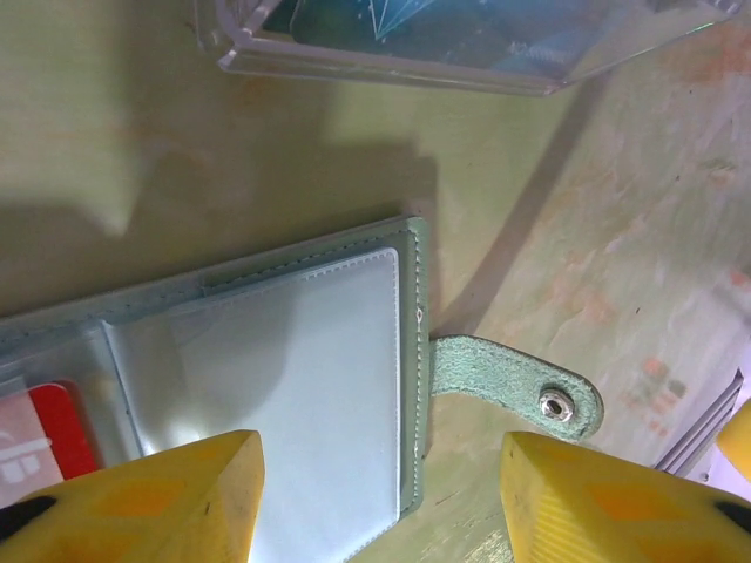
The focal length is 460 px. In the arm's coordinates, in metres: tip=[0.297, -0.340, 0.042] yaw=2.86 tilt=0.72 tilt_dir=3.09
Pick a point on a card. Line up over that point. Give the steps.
Card: pixel (47, 428)
Going straight down, the gripper lands at: (328, 384)
Error right in the picture: about -0.053 m
Error up in the picture: about 0.015 m (as if seen from straight overhead; perspective puts the point's pixel below the landing spot)
Picture right, in the arm's axes = (cos(yaw), sin(yaw)) = (cos(2.86), sin(2.86)) = (-0.961, 0.278)
Picture up, in the arm's axes = (-sin(yaw), cos(yaw)) = (-0.278, -0.961)
Move = error right * picture right + error up * picture up = -0.053 * (-0.961, 0.278) + 0.015 * (-0.278, -0.961) = (0.047, -0.029) m
New position = tip + move = (0.297, -0.340) + (0.047, -0.029) = (0.344, -0.369) m
Distance to move = sqrt(0.047^2 + (-0.029)^2) = 0.055 m
Already lined up (within 0.02 m)? 0.055 >= 0.02, so no
